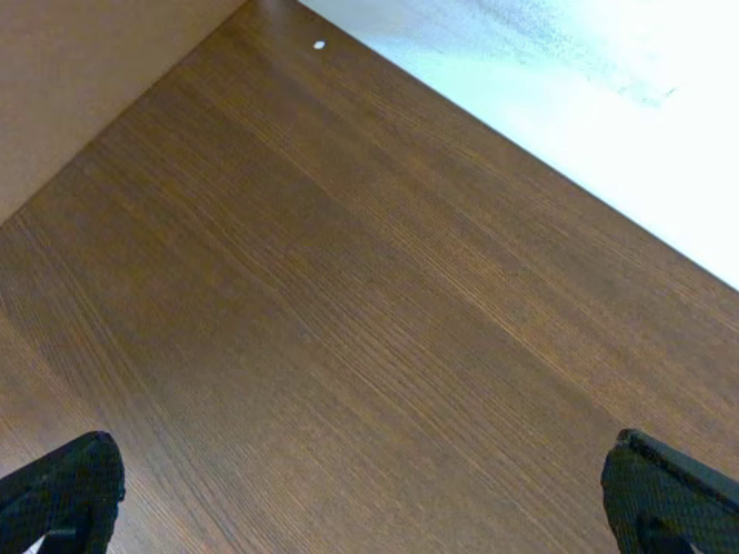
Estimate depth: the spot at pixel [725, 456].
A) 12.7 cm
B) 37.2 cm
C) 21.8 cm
B)
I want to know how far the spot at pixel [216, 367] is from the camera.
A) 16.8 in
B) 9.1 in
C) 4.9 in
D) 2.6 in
A)
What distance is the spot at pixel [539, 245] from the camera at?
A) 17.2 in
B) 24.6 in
A)
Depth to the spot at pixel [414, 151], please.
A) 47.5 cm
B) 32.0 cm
A)
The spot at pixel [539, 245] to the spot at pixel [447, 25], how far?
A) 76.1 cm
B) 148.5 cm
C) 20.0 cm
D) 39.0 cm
C)
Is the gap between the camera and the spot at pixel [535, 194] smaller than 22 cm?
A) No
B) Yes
A)
